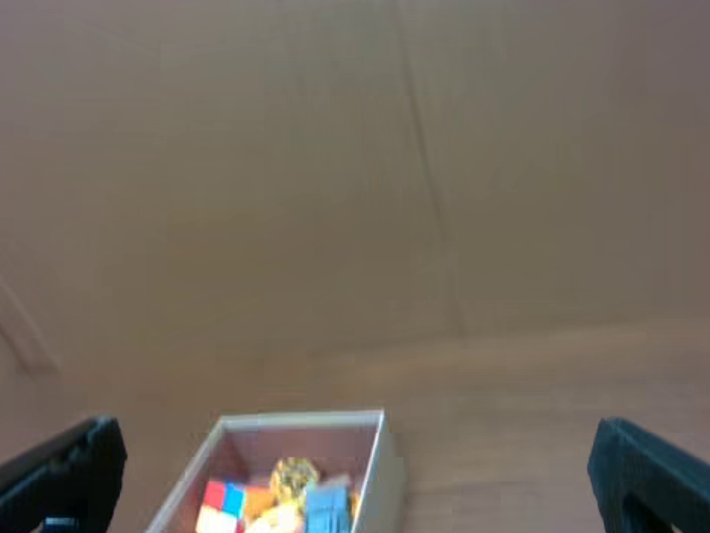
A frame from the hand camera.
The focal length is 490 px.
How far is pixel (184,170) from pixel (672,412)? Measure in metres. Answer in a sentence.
I'd say 0.671 metres.
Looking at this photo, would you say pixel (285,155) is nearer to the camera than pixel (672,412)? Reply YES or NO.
NO.
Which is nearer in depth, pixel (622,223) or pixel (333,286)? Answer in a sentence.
Pixel (622,223) is in front.
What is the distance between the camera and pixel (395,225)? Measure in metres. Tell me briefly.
About 0.669 metres.
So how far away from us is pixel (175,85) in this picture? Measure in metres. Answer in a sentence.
That's 0.645 metres.
